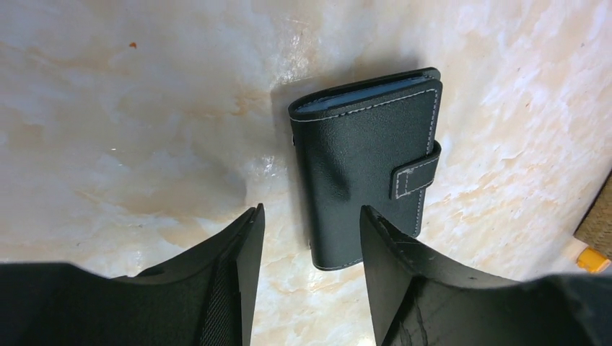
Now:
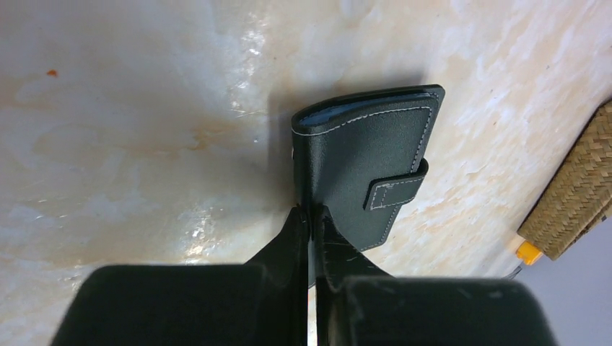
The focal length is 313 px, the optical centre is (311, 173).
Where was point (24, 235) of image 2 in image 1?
[107, 180]
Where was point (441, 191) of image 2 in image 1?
[475, 176]
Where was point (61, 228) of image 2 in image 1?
[133, 178]
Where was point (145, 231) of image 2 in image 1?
[196, 188]
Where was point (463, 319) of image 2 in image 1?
on the gripper
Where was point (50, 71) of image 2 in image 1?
[131, 44]
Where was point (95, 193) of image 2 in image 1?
[159, 148]
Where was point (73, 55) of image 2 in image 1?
[148, 31]
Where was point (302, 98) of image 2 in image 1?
[326, 71]
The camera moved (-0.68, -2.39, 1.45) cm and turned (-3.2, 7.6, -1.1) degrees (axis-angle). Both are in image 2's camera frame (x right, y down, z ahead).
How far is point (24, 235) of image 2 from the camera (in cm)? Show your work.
Same point in image 1: (107, 180)
Lens distortion: small
Without the rotation = (107, 180) rotated by (3.2, -7.6, 1.1) degrees = (42, 158)
Shift in y = 158 - 235 = -77 px
Pixels from centre = 158 - 173 = -15 px
Depth = (focal length × move down - pixels from centre × move ahead) / shift = (313 × (-2.39) - (-15) × 1.45) / (-77) = (-748.07 - (-21.75)) / (-77) = -726.32 / (-77) = 9.4 cm
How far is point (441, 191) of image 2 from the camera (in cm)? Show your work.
Same point in image 1: (475, 176)
Lens distortion: small
Without the rotation = (475, 176) rotated by (3.2, -7.6, 1.1) degrees = (425, 161)
Shift in y = 161 - 191 = -30 px
Pixels from centre = 161 - 173 = -12 px
Depth = (focal length × move down - pixels from centre × move ahead) / shift = (313 × (-2.39) - (-12) × 1.45) / (-30) = (-748.07 - (-17.4)) / (-30) = -730.67 / (-30) = 24.4 cm
